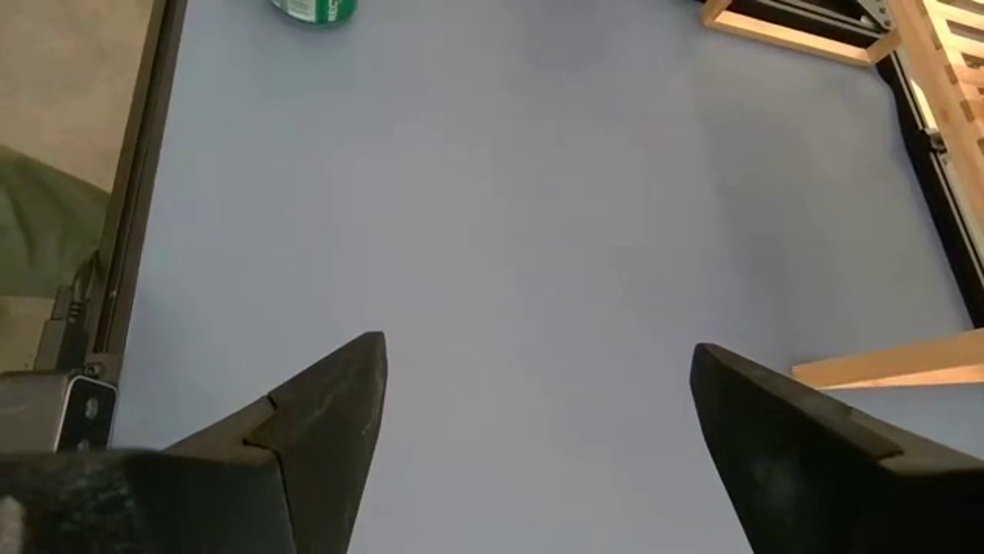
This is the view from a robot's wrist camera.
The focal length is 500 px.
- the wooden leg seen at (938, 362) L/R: right
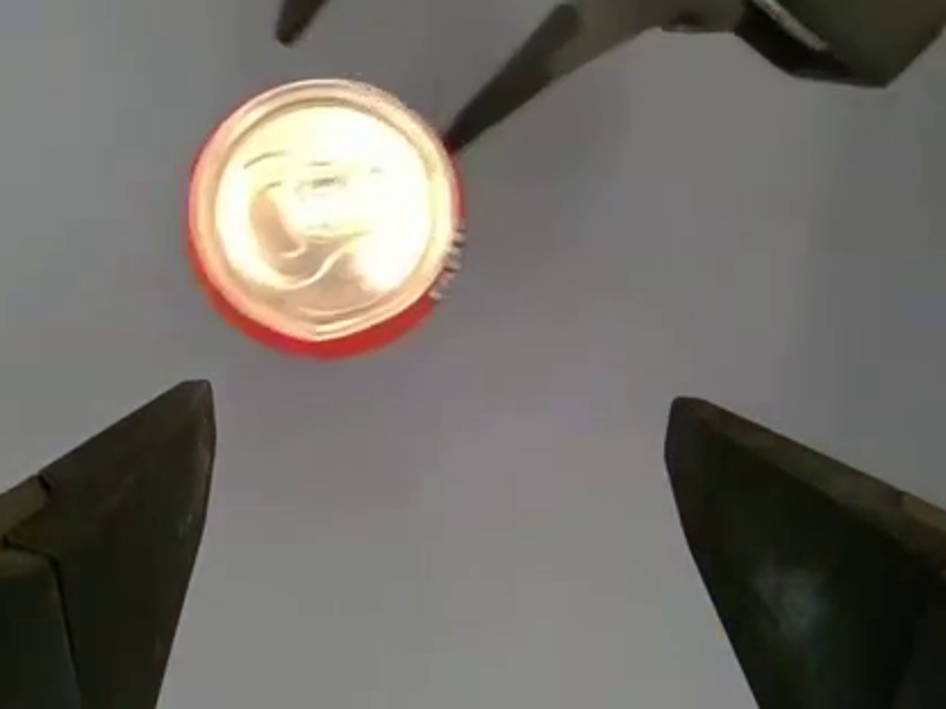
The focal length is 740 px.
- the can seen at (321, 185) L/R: left
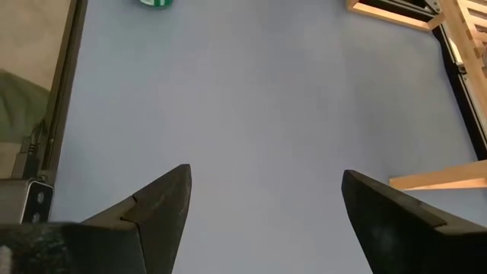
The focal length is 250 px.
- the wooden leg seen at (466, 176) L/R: right
